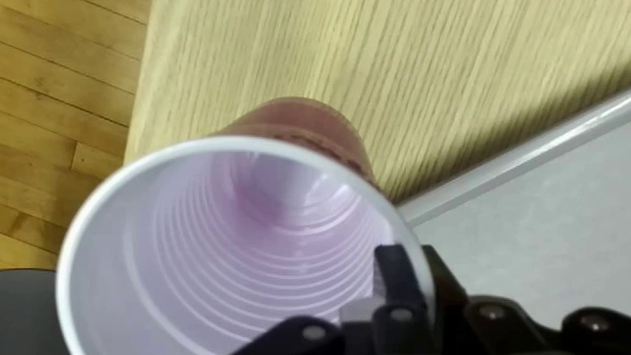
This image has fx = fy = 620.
[request] Can you measure the spot at x=87, y=259 to the spot at x=105, y=61? Report lengths in millimetres. Answer in JSON.
[reply] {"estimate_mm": 962}
[request] Can you measure the spot at x=379, y=164 to the spot at x=353, y=330? Report lengths in millimetres. Answer in JSON.
[reply] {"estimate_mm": 204}
[request] Can you measure the spot at x=360, y=121 to the spot at x=244, y=43? Report lengths in millimetres. Answer in JSON.
[reply] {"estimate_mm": 69}
[request] Guess how far the spot at x=379, y=164 is from the lens. Report lengths in millimetres. Answer in JSON.
[reply] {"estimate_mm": 324}
[request] Which is farther from the spot the photo was taken from, the spot at x=105, y=61 or the spot at x=353, y=330? Answer in JSON.
[reply] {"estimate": "spot at x=105, y=61"}
[request] Can you tell how far the spot at x=494, y=115 is from the camera? Report lengths in millimetres. Answer in JSON.
[reply] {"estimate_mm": 313}
[request] the camera and the spot at x=87, y=259 less than 81 millimeters apart? Answer in JSON.
[reply] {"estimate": false}
[request] How far into the scene is the spot at x=360, y=121, counting from the camera? Report lengths in millimetres. Answer in JSON.
[reply] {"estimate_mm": 317}
